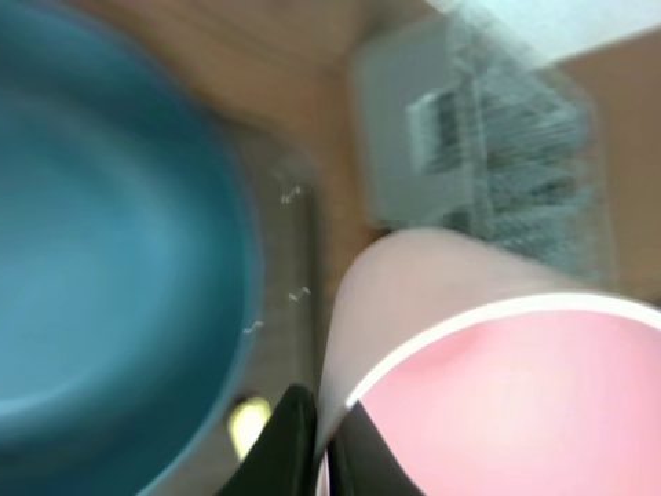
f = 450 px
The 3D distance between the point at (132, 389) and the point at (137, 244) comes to 7.4 centimetres.
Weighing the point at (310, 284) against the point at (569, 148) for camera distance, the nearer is the point at (310, 284).
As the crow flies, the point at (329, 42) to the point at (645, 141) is 64.7 centimetres.
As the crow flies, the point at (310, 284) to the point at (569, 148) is 61.7 centimetres.
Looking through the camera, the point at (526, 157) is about 67.1 centimetres away.
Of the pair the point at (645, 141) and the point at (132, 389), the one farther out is the point at (645, 141).
